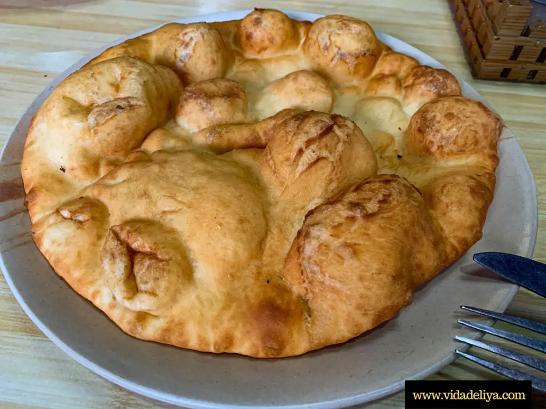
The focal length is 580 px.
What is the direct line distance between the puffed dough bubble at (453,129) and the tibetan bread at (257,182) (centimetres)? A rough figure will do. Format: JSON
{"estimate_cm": 9}
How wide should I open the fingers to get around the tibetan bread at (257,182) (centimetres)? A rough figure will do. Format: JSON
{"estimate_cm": 20}
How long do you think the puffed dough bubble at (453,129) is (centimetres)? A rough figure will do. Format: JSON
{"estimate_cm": 4}
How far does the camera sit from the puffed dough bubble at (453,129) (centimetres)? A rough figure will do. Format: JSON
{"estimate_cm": 26}
